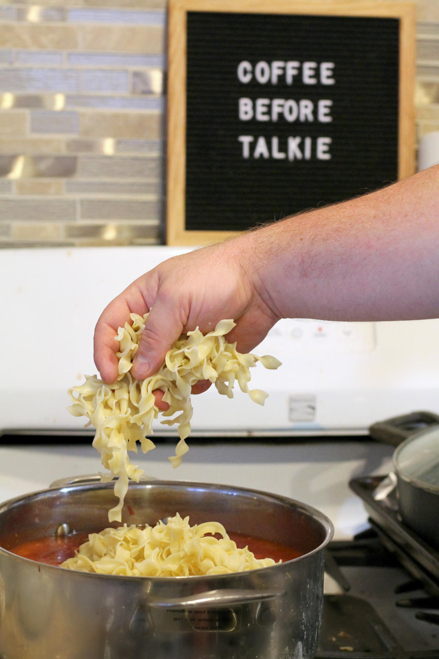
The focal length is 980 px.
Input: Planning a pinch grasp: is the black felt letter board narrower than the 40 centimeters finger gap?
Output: Yes.
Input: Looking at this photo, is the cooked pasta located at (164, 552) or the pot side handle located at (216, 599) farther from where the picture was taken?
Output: The cooked pasta.
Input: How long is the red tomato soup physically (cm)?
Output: 22.5 centimeters.
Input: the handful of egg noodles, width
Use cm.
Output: 12.8 centimeters.
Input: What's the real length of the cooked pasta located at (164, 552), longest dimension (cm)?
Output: 15.1 centimeters.
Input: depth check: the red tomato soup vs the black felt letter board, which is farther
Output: The black felt letter board.
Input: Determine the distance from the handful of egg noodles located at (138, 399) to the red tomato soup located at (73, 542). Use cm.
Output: 14.0 centimeters.
